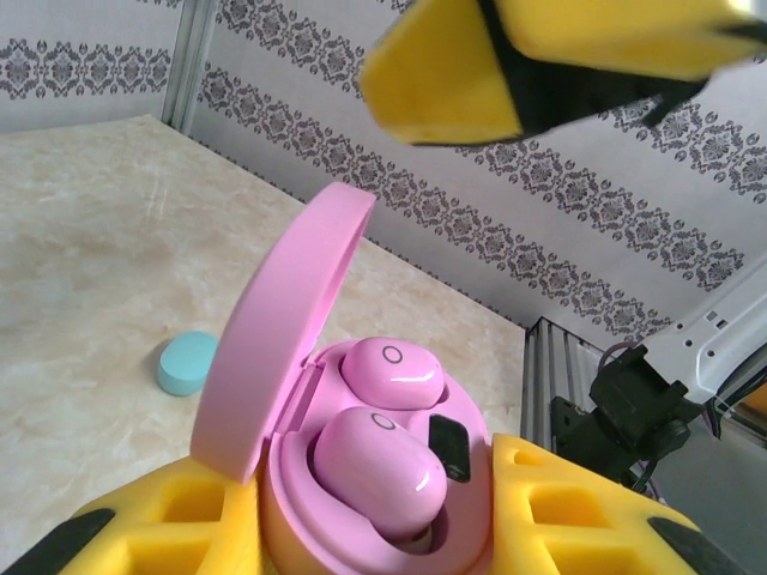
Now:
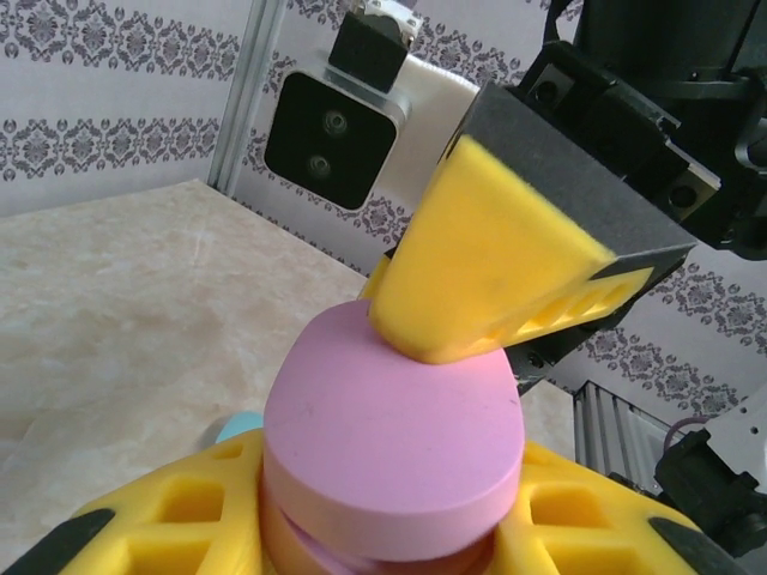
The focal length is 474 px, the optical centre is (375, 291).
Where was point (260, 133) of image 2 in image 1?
[215, 67]
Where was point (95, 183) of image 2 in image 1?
[35, 113]
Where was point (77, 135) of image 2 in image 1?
[10, 57]
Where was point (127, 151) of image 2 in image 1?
[69, 79]
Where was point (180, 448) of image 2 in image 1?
[125, 364]
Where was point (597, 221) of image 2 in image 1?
moved
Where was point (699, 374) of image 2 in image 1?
[643, 308]
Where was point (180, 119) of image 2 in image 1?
[126, 47]
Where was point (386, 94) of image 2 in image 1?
out of view
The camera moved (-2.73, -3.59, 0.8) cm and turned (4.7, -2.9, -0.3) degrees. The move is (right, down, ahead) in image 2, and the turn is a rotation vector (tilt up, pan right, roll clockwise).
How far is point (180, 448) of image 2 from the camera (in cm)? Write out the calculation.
Match in image 1: (125, 364)
Lens distortion: small
Without the rotation = (125, 364) rotated by (-4.7, 2.9, 0.3) degrees = (151, 401)
Disparity in y = 401 - 448 = -47 px
Pixels from centre = 401 - 291 = 110 px
Depth = (focal length * move down - pixels from centre * move ahead) / disparity = (474 * (-3.59) - 110 * 0.8) / (-47) = (-1701.66 - 88) / (-47) = -1789.66 / (-47) = 38.1 cm
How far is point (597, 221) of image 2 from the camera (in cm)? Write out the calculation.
Match in image 1: it moved, so can't triangulate
Estimated depth ≈ 8.0 cm
